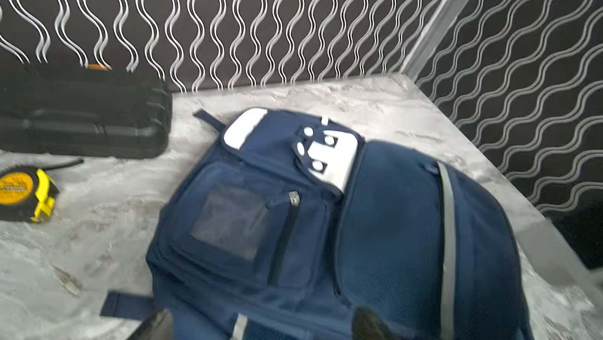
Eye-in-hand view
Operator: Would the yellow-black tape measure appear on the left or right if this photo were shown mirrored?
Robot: right
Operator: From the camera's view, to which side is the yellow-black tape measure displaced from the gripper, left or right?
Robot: left
